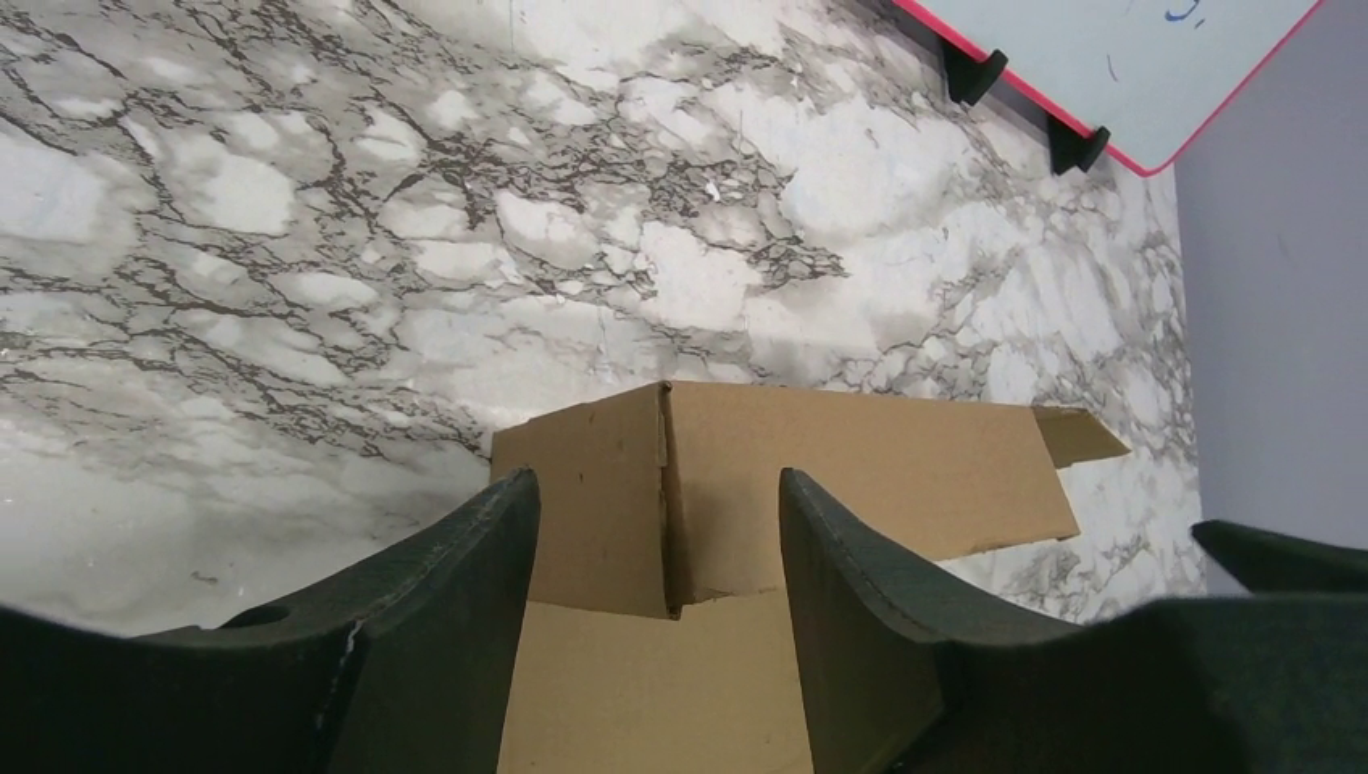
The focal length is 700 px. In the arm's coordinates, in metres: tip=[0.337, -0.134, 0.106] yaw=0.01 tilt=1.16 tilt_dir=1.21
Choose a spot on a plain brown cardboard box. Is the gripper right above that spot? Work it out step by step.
Plain brown cardboard box: pixel (647, 692)
Where the gripper would land: (626, 484)
Offset right in the image: about 0.067 m
Offset up in the image: about -0.073 m
Image right, in the arm's axes = (cos(yaw), sin(yaw)) = (cos(0.01), sin(0.01)) = (1.000, 0.010)
Image up, in the arm's axes = (-sin(yaw), cos(yaw)) = (-0.010, 1.000)
Move = offset right * image right + offset up * image up = 0.067 * (1.000, 0.010) + (-0.073) * (-0.010, 1.000) = (0.068, -0.072) m
Goal = tip + move = (0.337, -0.134) + (0.068, -0.072) = (0.405, -0.206) m
Distance to move = sqrt(0.068^2 + (-0.072)^2) = 0.099 m
Lined up (within 0.02 m)? 0.099 >= 0.02, so no
